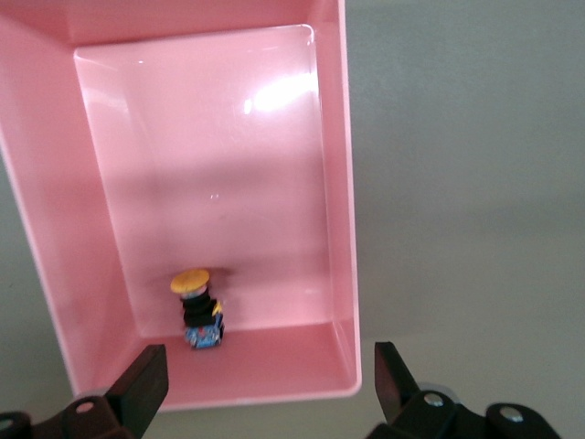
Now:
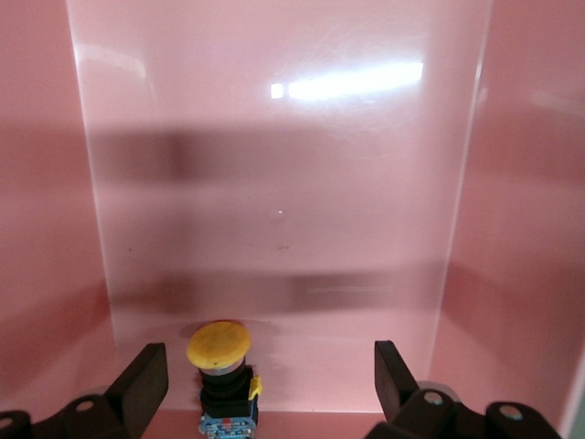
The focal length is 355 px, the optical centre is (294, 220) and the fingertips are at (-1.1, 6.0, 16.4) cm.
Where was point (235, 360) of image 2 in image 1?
[198, 286]
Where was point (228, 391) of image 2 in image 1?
[199, 309]
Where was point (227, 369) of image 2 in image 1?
[196, 293]
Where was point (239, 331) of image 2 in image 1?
[202, 272]
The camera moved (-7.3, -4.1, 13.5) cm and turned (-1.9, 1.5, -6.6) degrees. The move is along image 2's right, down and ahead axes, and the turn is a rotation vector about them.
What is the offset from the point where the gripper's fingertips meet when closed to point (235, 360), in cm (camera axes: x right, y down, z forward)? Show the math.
In image 1: (198, 286)
Lens distortion: small
Corrected for the turn = (198, 286) rotated by (1.9, -1.5, 6.6) degrees = (182, 262)
Shift in y = 262 - 360 = -98 px
Pixels from centre = 262 - 220 = 42 px
Depth = (focal length · move down - pixels from centre · move ahead) / shift = (355 · (-4.1) - 42 · 13.5) / (-98) = (-1455.5 - 567) / (-98) = -2022.5 / (-98) = 20.6 cm
Right of the camera = (x - centre x) · depth / focal length = (235 - 294) · 20.6 / 355 = -3.4 cm
Down from the camera = (y - centre y) · depth / focal length = (360 - 220) · 20.6 / 355 = 8.1 cm
Offset = (right, down, depth) - fingertips = (-3.4, 8.1, 20.6) - (-1.1, 6.0, 16.4) = (-2.3, 2.1, 4.2) cm
Would the fingertips close on that exact spot? no
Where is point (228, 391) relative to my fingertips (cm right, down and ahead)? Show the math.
In image 1: (199, 309)
Lens distortion: small
Corrected for the turn = (199, 309) rotated by (1.9, -1.5, 6.6) degrees = (181, 285)
Shift in y = 285 - 391 = -106 px
Pixels from centre = 285 - 220 = 65 px
Depth = (focal length · move down - pixels from centre · move ahead) / shift = (355 · (-4.1) - 65 · 13.5) / (-106) = (-1455.5 - 877.5) / (-106) = -2333 / (-106) = 22.0 cm
Right of the camera = (x - centre x) · depth / focal length = (228 - 294) · 22.0 / 355 = -4.1 cm
Down from the camera = (y - centre y) · depth / focal length = (391 - 220) · 22.0 / 355 = 10.6 cm
Offset = (right, down, depth) - fingertips = (-4.1, 10.6, 22.0) - (-1.1, 6.0, 16.4) = (-3.0, 4.6, 5.6) cm
Would the fingertips close on that exact spot? no
